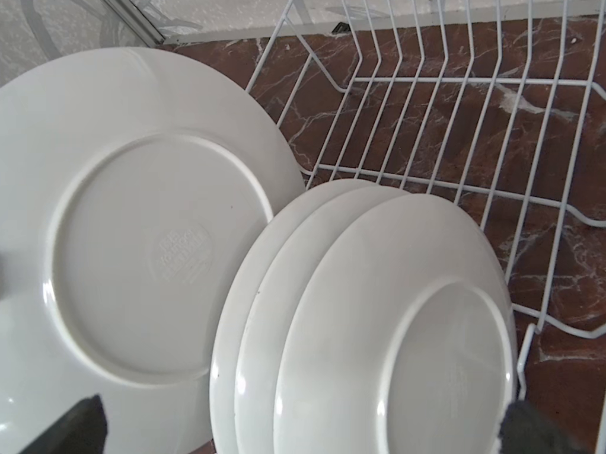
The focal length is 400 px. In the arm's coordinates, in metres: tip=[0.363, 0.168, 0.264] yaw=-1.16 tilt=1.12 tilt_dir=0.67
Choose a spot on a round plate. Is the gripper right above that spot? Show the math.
Round plate: at (396, 362)
Where the gripper would land: (424, 446)
Error right in the image ≈ 0.000 m
Error up in the image ≈ 0.030 m
Image right, in the arm's axes = (cos(yaw), sin(yaw)) = (cos(-1.16), sin(-1.16)) = (0.399, -0.917)
Image up, in the arm's axes = (-sin(yaw), cos(yaw)) = (0.917, 0.399)
Move = error right × image right + error up × image up = 0.000 × (0.399, -0.917) + 0.030 × (0.917, 0.399) = (0.028, 0.012) m
Goal = tip + move = (0.363, 0.168) + (0.028, 0.012) = (0.391, 0.180) m
Length of the move = √(0.028² + 0.012²) = 0.030 m
Lined up (within 0.02 m)? 0.030 ≥ 0.02, so no
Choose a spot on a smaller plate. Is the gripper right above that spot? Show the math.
Smaller plate: at (274, 236)
Where the gripper would land: (424, 446)
Error right in the image ≈ -0.046 m
Error up in the image ≈ 0.087 m
Image right, in the arm's axes = (cos(yaw), sin(yaw)) = (cos(-1.16), sin(-1.16)) = (0.399, -0.917)
Image up, in the arm's axes = (-sin(yaw), cos(yaw)) = (0.917, 0.399)
Move = error right × image right + error up × image up = -0.046 × (0.399, -0.917) + 0.087 × (0.917, 0.399) = (0.061, 0.077) m
Goal = tip + move = (0.363, 0.168) + (0.061, 0.077) = (0.424, 0.245) m
Length of the move = √(0.061² + 0.077²) = 0.098 m
Lined up (within 0.02 m)? 0.098 ≥ 0.02, so no
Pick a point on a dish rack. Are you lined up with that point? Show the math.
Dish rack: at (452, 83)
Where the gripper would land: (424, 446)
Error right in the image ≈ 0.061 m
Error up in the image ≈ 0.316 m
Image right, in the arm's axes = (cos(yaw), sin(yaw)) = (cos(-1.16), sin(-1.16)) = (0.399, -0.917)
Image up, in the arm's axes = (-sin(yaw), cos(yaw)) = (0.917, 0.399)
Move = error right × image right + error up × image up = 0.061 × (0.399, -0.917) + 0.316 × (0.917, 0.399) = (0.314, 0.070) m
Goal = tip + move = (0.363, 0.168) + (0.314, 0.070) = (0.677, 0.238) m
Length of the move = √(0.314² + 0.070²) = 0.322 m
Lined up (within 0.02 m)? 0.322 ≥ 0.02, so no
